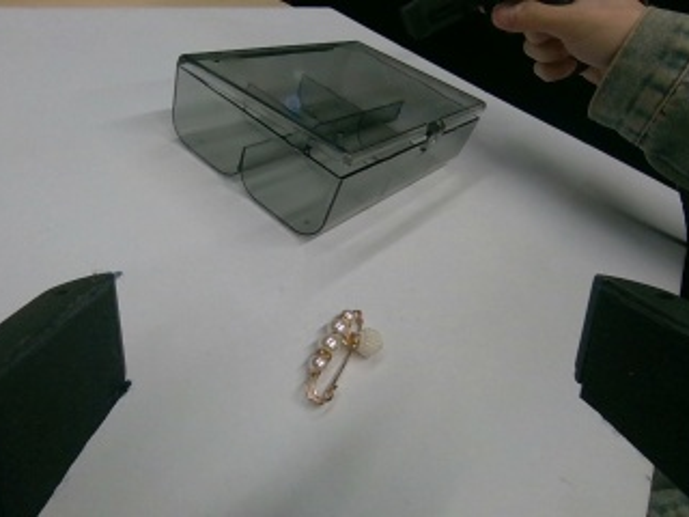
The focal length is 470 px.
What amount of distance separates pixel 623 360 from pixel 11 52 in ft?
1.230

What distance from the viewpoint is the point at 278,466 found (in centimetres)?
15.9

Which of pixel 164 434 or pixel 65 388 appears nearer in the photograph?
pixel 65 388

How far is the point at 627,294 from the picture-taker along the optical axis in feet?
0.266

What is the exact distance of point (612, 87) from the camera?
359 mm

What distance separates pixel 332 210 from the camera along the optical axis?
0.245 m

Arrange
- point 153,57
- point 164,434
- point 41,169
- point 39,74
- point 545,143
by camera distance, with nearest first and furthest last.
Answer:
1. point 164,434
2. point 41,169
3. point 39,74
4. point 153,57
5. point 545,143

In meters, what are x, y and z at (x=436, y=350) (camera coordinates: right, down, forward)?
(0.043, 0.044, 0.227)

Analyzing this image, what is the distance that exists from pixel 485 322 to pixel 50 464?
22.5cm

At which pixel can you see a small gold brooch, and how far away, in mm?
(339, 354), 198 mm

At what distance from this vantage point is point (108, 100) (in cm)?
29.0

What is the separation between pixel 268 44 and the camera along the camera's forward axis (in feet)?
1.485

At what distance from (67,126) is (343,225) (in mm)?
169

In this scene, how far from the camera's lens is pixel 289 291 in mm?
221

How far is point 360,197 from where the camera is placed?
0.268 m

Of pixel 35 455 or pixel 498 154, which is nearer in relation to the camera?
pixel 35 455

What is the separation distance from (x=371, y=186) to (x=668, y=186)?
16.68 inches

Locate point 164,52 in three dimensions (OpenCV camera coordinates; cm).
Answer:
(-14.7, -16.7, 36.8)

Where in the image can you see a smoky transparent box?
(326,123)
